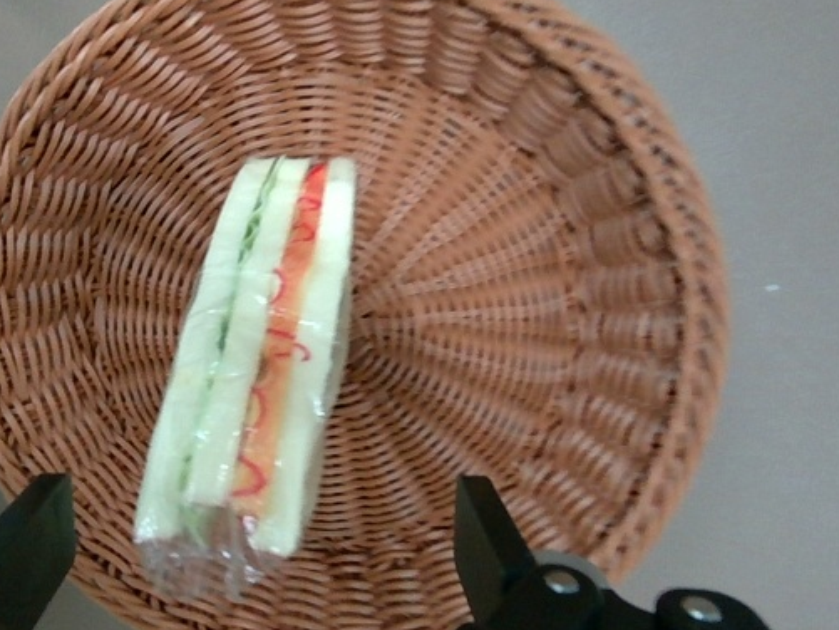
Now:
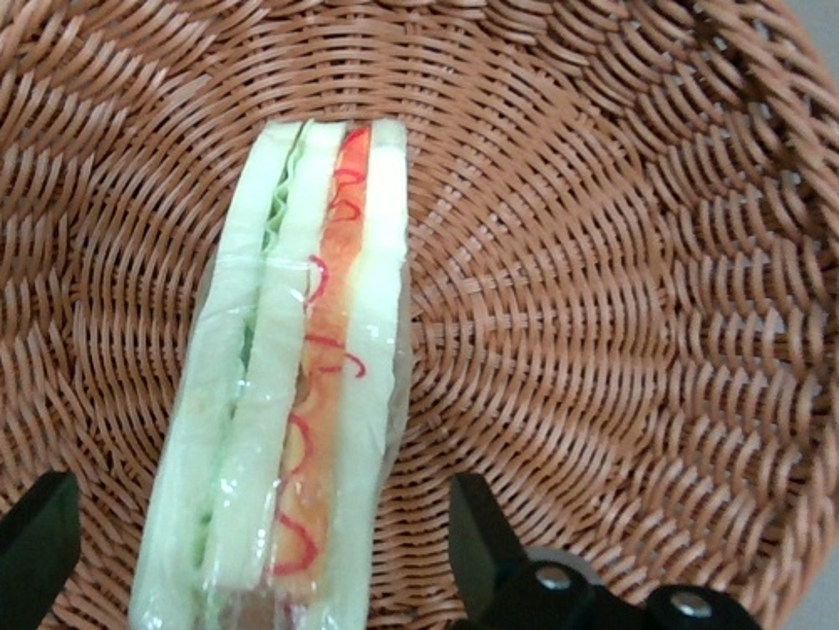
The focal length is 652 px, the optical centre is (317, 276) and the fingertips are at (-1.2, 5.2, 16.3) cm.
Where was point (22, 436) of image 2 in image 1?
[55, 404]
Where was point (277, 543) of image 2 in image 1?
[236, 474]
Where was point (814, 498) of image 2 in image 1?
[666, 459]
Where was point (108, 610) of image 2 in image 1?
[121, 542]
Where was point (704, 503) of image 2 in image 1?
[593, 464]
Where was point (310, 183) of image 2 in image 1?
[278, 209]
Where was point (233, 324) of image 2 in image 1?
[213, 320]
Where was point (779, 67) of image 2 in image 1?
[638, 128]
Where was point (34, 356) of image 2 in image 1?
[63, 341]
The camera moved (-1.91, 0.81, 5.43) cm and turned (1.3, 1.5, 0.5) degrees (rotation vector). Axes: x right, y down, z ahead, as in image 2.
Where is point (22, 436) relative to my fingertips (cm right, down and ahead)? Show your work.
Match in image 1: (55, 404)
Lens distortion: small
With the camera's turn undone = (55, 404) rotated by (-1.3, -1.5, -0.5) degrees = (35, 423)
Parallax in x = 35 − 22 = 13 px
Pixels from centre = 35 − 317 = -282 px
Depth = (focal length × move right − pixels from centre × move ahead) / parallax = (652 × (-1.91) − (-282) × 5.43) / 13 = (-1245.32 − (-1531.26)) / 13 = 285.94 / 13 = 22.0 cm
Right of the camera = (x − centre x) × depth / focal length = (22 − 317) × 22.0 / 652 = -10.0 cm
Down from the camera = (y − centre y) × depth / focal length = (436 − 276) × 22.0 / 652 = 5.4 cm
Offset = (right, down, depth) − fingertips = (-10.0, 5.4, 22.0) − (-1.2, 5.2, 16.3) = (-8.8, 0.2, 5.7) cm
Between the fingers? no
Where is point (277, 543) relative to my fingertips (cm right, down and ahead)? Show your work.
Match in image 1: (236, 474)
Lens distortion: small
With the camera's turn undone = (236, 474) rotated by (-1.3, -1.5, -0.5) degrees = (220, 492)
Parallax in x = 220 − 277 = -57 px
Pixels from centre = 220 − 317 = -97 px
Depth = (focal length × move right − pixels from centre × move ahead) / parallax = (652 × (-1.91) − (-97) × 5.43) / (-57) = (-1245.32 − (-526.71)) / (-57) = -718.61 / (-57) = 12.6 cm
Right of the camera = (x − centre x) × depth / focal length = (277 − 317) × 12.6 / 652 = -0.8 cm
Down from the camera = (y − centre y) × depth / focal length = (543 − 276) × 12.6 / 652 = 5.2 cm
Offset = (right, down, depth) − fingertips = (-0.8, 5.2, 12.6) − (-1.2, 5.2, 16.3) = (0.4, 0.0, -3.7) cm
Between the fingers? maybe
